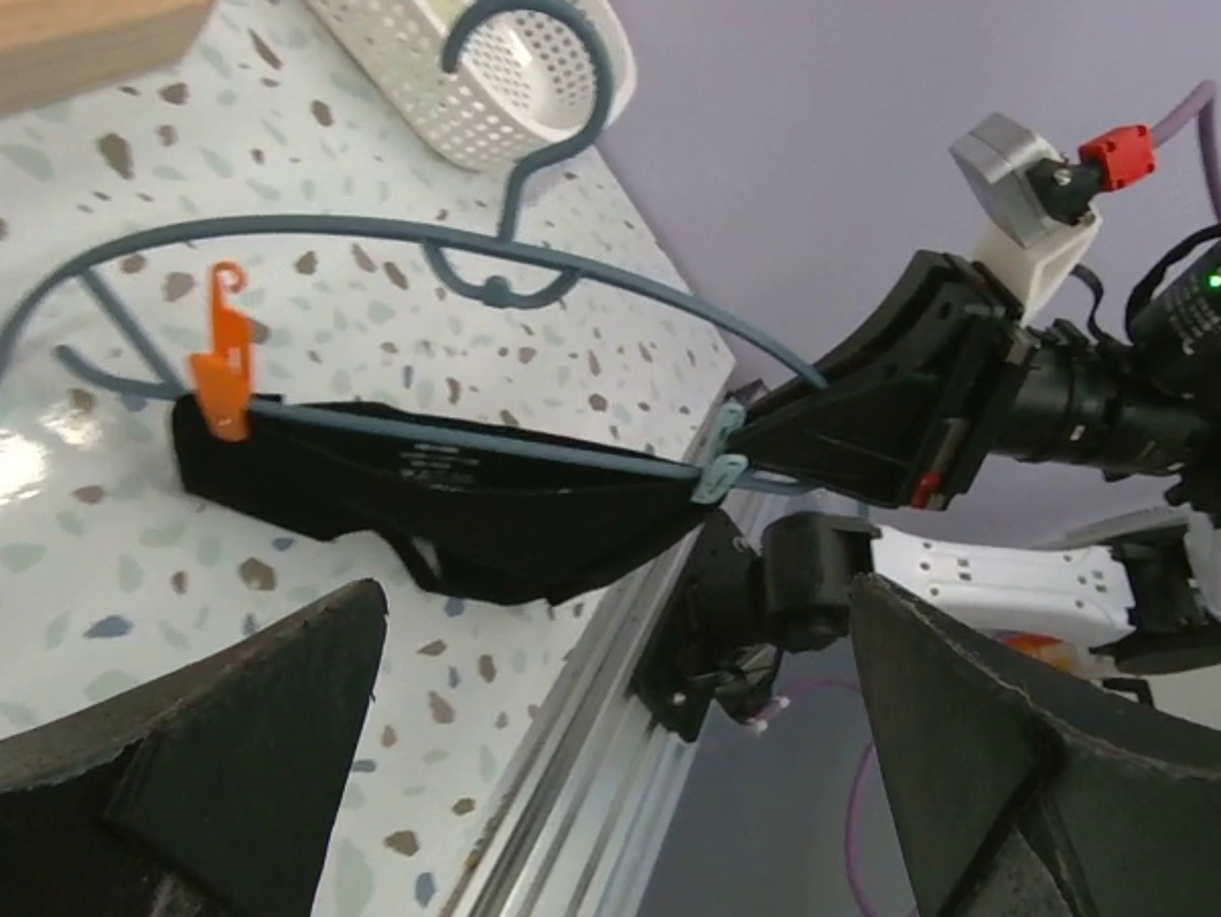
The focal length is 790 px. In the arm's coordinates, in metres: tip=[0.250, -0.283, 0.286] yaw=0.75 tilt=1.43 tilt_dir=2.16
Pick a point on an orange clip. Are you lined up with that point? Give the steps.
Orange clip: pixel (224, 370)
Where the gripper would land if lowered vertically: (116, 754)
Gap right in the picture ≈ -0.027 m (measured parallel to the ground, though from here the point appears right of the landing spot)
Gap up in the picture ≈ 0.131 m
Picture right, in the arm's axes = (cos(yaw), sin(yaw)) = (cos(0.75), sin(0.75)) = (0.732, 0.682)
Picture up, in the arm's axes = (-sin(yaw), cos(yaw)) = (-0.682, 0.732)
Move = gap right * picture right + gap up * picture up = -0.027 * (0.732, 0.682) + 0.131 * (-0.682, 0.732) = (-0.109, 0.077) m
Goal = tip + move = (0.250, -0.283) + (-0.109, 0.077) = (0.141, -0.206) m
Distance to move = sqrt((-0.109)^2 + 0.077^2) = 0.133 m
Lined up (within 0.02 m)? 0.133 >= 0.02, so no
